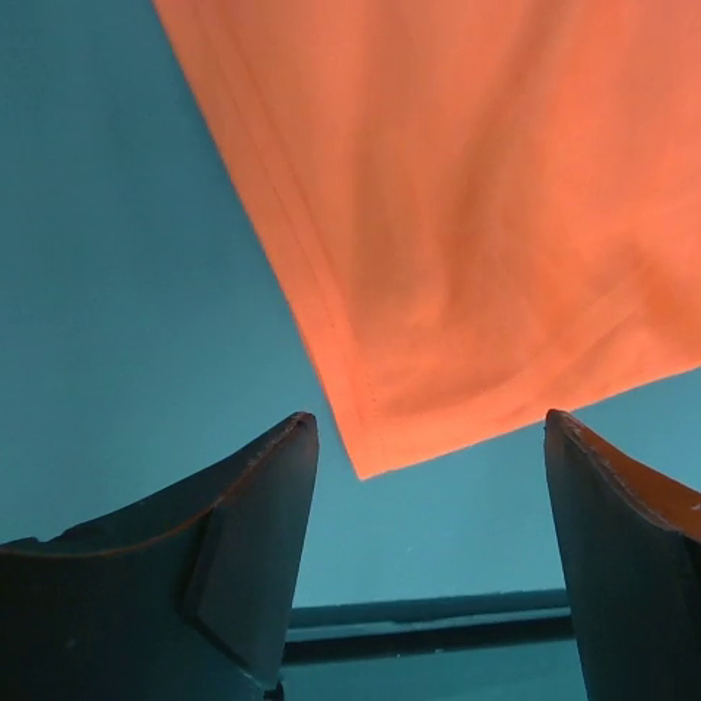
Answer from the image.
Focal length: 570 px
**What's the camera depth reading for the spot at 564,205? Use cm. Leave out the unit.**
19.6

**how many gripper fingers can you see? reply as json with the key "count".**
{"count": 2}

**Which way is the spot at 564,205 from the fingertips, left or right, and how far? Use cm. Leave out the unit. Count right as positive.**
4.6

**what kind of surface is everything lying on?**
it's a plain, smooth teal or blue-green surface.

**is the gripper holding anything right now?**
no, its jaws are open with nothing gripped between them.

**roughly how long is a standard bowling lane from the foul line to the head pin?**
it's about 60 feet, or roughly 18.3 metres.

